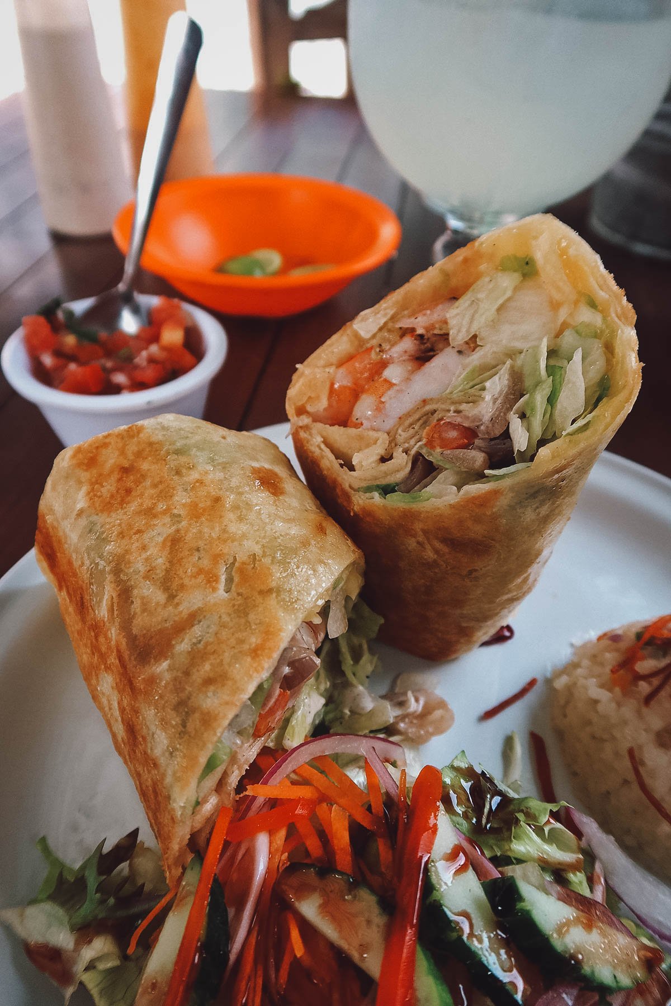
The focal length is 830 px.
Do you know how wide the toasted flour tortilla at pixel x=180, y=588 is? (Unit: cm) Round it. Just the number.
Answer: 7
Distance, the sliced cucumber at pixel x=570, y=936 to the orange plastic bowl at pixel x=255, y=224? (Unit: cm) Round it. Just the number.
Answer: 32
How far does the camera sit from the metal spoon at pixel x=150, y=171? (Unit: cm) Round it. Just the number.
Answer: 28
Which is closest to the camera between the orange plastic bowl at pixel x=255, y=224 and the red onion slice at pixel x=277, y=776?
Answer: red onion slice
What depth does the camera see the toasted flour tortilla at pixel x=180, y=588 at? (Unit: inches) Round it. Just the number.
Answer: 7
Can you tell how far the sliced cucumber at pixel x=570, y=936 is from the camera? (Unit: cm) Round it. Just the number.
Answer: 16
